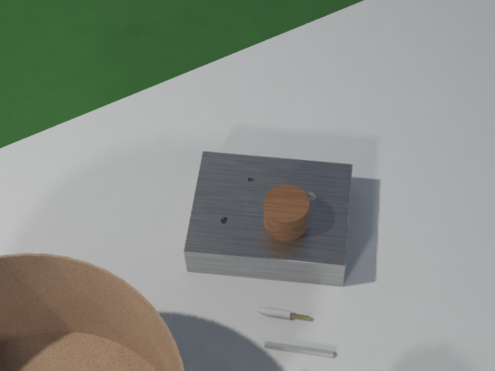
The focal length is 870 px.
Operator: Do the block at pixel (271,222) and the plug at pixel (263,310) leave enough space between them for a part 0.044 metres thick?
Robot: no
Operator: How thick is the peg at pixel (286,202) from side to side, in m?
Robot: 0.041
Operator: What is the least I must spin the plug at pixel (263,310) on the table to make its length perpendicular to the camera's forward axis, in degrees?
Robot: 11
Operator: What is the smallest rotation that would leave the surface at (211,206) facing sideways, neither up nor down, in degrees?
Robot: 90
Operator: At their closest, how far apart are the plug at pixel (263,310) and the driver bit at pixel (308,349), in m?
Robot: 0.024
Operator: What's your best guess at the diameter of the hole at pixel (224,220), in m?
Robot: 0.007
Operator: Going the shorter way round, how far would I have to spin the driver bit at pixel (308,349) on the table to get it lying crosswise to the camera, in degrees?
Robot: 10
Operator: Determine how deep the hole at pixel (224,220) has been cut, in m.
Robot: 0.006
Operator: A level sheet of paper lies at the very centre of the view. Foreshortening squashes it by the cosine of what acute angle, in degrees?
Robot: 35
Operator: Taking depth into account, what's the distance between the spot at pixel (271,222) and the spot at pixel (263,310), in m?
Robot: 0.081
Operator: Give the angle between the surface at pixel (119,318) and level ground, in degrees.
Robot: 88
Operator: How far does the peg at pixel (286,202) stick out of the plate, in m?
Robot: 0.032
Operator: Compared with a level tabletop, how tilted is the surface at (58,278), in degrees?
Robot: 89
